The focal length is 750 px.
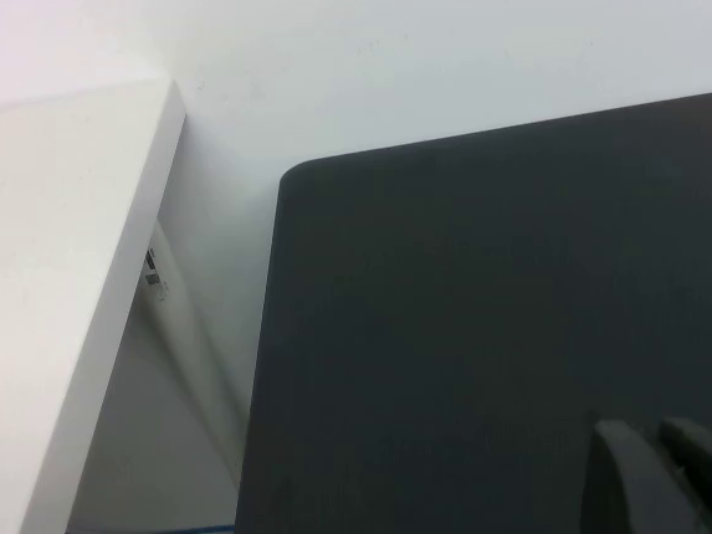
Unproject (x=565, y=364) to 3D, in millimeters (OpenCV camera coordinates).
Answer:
(120, 56, 431)

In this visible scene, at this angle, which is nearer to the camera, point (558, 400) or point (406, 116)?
point (558, 400)

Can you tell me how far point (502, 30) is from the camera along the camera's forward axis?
585 mm

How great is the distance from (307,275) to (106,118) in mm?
220

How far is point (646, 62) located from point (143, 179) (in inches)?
15.53

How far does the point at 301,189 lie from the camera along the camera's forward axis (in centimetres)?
62.3

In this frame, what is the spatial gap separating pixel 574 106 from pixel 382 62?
161 millimetres

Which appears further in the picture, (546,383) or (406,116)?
(406,116)

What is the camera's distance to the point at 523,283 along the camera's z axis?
0.490 m

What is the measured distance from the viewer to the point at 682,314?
1.477ft

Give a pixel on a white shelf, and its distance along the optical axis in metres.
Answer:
[44,301], 0.469 metres

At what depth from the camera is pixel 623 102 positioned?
2.021ft

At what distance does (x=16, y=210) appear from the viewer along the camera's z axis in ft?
1.776

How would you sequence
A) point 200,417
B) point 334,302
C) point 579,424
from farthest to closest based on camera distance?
point 200,417 > point 334,302 > point 579,424

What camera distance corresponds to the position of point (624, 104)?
24.39 inches

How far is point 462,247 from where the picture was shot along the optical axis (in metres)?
0.530

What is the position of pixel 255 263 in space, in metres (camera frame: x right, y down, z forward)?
(-0.095, -0.003, 0.716)

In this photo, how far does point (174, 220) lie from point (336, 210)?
0.177 meters
